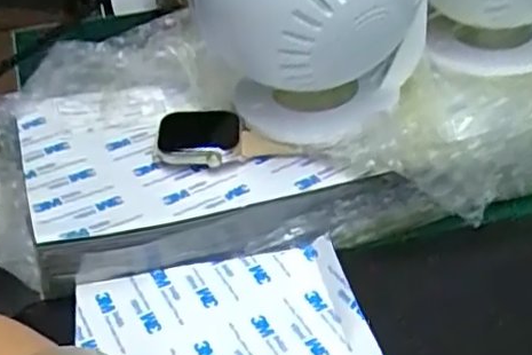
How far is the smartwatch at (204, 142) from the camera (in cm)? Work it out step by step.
Endpoints: (156, 138), (240, 138)
Actual size ≈ 4.2 cm
Apparent size = 240 − 156 = 84 px
Focal length ≈ 690 px
Depth = focal length × actual size ÷ apparent size = 690 × 4.2 ÷ 84 = 34.5 cm
